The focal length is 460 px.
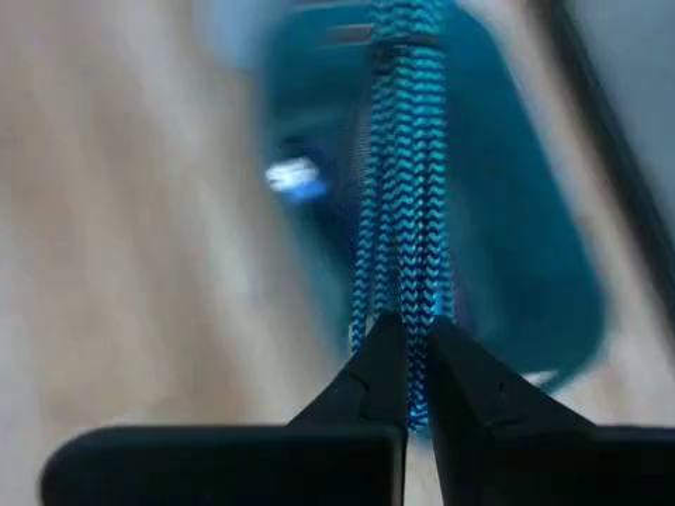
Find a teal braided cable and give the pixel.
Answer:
(409, 267)

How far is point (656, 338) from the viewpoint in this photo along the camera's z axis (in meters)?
0.335

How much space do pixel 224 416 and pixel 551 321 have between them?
18.5cm

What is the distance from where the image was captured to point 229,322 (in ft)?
0.796

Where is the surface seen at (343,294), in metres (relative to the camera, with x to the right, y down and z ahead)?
(0.004, 0.023, 0.256)

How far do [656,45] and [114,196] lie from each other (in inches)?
19.74

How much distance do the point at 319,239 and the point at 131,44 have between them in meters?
0.151

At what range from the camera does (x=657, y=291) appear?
347 mm

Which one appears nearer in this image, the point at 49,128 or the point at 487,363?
the point at 487,363

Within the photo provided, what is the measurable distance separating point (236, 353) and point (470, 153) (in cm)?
18.1

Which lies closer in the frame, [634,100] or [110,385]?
[110,385]

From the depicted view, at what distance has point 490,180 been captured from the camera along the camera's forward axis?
0.889ft

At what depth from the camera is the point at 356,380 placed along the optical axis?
71mm

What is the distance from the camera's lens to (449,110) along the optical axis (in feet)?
0.940

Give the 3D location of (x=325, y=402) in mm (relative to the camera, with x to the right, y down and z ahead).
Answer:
(-2, 21, 65)

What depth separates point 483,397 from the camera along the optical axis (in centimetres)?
6.4

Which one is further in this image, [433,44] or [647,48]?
[647,48]

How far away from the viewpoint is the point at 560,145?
35.1cm
